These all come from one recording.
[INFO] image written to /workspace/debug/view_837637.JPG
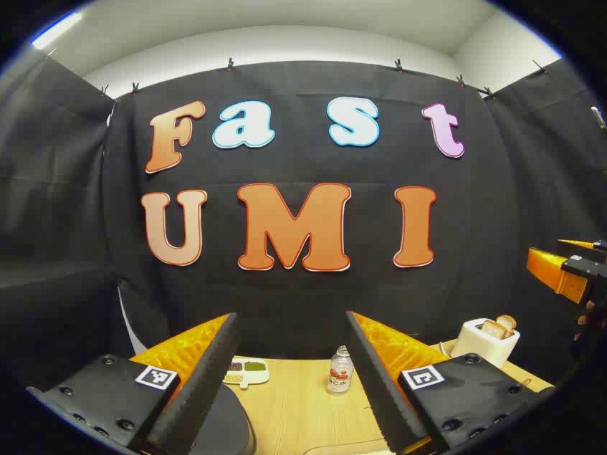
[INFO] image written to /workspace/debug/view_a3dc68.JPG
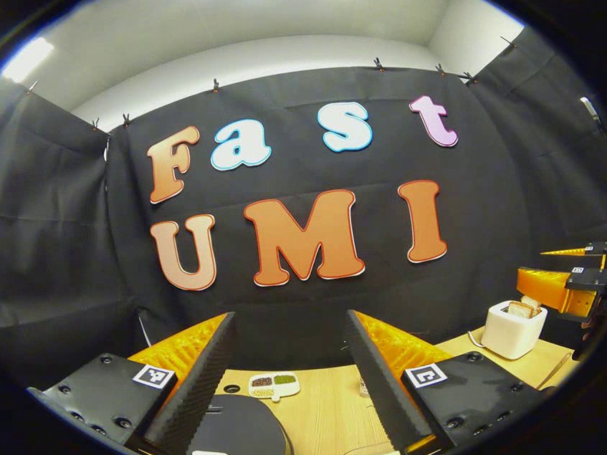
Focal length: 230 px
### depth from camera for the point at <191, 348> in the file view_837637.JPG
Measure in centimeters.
~8.3 cm.

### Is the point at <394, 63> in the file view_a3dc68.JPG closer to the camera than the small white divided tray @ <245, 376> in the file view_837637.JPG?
No.

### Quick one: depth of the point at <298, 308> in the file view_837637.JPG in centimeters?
~72.6 cm.

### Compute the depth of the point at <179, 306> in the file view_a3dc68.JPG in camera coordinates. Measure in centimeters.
~83.4 cm.

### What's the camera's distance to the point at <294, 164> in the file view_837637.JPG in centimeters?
~72.3 cm.

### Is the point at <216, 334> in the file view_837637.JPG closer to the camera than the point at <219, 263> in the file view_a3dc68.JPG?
Yes.

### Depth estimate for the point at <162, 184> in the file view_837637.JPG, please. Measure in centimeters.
~77.6 cm.

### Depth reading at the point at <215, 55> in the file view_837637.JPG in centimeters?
~80.2 cm.

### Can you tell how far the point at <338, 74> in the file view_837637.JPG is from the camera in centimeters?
~72.4 cm.

